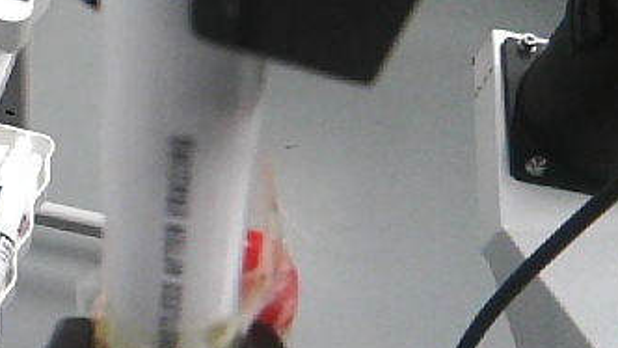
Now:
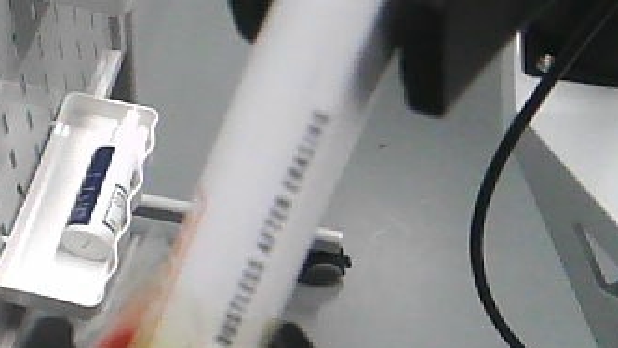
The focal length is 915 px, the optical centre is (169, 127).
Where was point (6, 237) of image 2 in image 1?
out of view
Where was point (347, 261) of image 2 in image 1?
hidden
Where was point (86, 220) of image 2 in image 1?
out of view
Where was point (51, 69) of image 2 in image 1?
out of view
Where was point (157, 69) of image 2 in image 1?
[51, 50]
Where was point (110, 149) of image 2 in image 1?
out of view
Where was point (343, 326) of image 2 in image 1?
hidden
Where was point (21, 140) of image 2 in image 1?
out of view
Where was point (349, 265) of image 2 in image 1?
hidden
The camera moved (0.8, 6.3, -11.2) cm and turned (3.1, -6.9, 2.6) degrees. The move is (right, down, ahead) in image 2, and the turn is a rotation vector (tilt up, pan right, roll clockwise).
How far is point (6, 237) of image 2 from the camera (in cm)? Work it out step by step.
Match in image 1: out of view, so can't triangulate
Depth ≈ 71.6 cm
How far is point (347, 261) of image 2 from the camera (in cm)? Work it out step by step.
Match in image 1: hidden, so can't triangulate
Depth ≈ 132.1 cm
